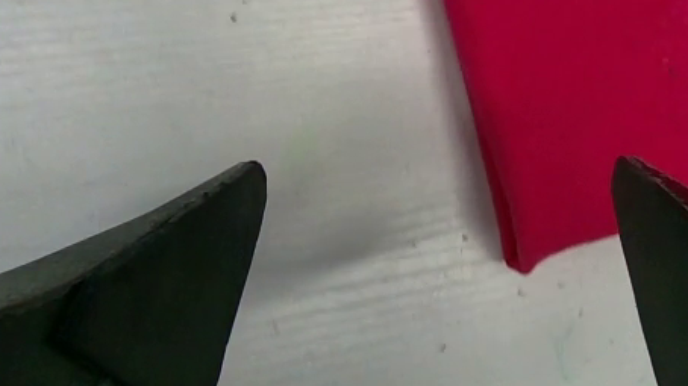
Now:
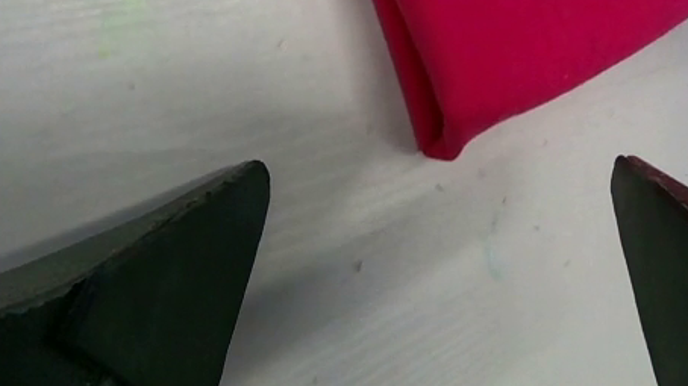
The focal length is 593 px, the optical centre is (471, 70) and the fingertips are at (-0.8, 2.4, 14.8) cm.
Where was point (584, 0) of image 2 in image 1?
[663, 149]
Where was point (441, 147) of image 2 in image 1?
[519, 262]
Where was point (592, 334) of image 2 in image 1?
out of view
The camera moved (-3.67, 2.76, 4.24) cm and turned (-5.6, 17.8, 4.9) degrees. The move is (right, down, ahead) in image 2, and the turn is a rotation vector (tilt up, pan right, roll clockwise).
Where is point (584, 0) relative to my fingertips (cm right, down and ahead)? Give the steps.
In image 1: (663, 149)
Lens distortion: small
Without the rotation = (663, 149) rotated by (5.6, -17.8, -4.9) degrees = (475, 80)
Shift in x = 475 − 584 = -109 px
Pixels from centre = 475 − 471 = 4 px
Depth = (focal length × move right − pixels from centre × move ahead) ÷ shift = (593 × (-3.67) − 4 × 4.24) ÷ (-109) = (-2176.31 − 16.96) ÷ (-109) = -2193.27 ÷ (-109) = 20.1 cm
Right of the camera = (x − centre x) × depth ÷ focal length = (584 − 471) × 20.1 ÷ 593 = 3.8 cm
Down from the camera = (y − centre y) × depth ÷ focal length = (0 − 70) × 20.1 ÷ 593 = -2.4 cm
From the fingertips = (right, down, depth) − fingertips = (3.8, -2.4, 20.1) − (-0.8, 2.4, 14.8) = (4.6, -4.8, 5.3) cm
Would closing now pinch that exact spot? no
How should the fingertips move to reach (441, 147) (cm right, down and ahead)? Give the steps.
In image 1: (519, 262)
Lens distortion: small
Without the rotation = (519, 262) rotated by (5.6, -17.8, -4.9) degrees = (347, 206)
Shift in x = 347 − 441 = -94 px
Pixels from centre = 347 − 471 = -124 px
Depth = (focal length × move right − pixels from centre × move ahead) ÷ shift = (593 × (-3.67) − (-124) × 4.24) ÷ (-94) = (-2176.31 − (-525.76)) ÷ (-94) = -1650.55 ÷ (-94) = 17.6 cm
Right of the camera = (x − centre x) × depth ÷ focal length = (441 − 471) × 17.6 ÷ 593 = -0.9 cm
Down from the camera = (y − centre y) × depth ÷ focal length = (147 − 70) × 17.6 ÷ 593 = 2.3 cm
From the fingertips = (right, down, depth) − fingertips = (-0.9, 2.3, 17.6) − (-0.8, 2.4, 14.8) = (-0.1, -0.1, 2.8) cm
Would closing now pinch that exact spot? no
